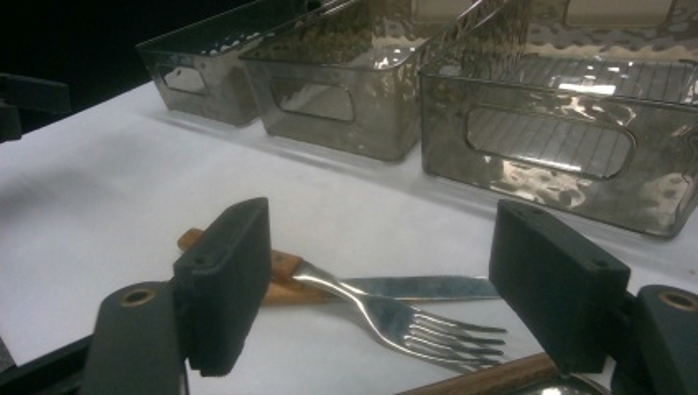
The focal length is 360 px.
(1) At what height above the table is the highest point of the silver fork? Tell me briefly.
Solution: It reaches 1.6 cm.
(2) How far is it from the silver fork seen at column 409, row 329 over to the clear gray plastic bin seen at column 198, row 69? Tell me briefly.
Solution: My estimate is 31.9 cm.
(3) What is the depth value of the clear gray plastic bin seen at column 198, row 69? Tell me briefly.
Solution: I'd say 35.5 cm.
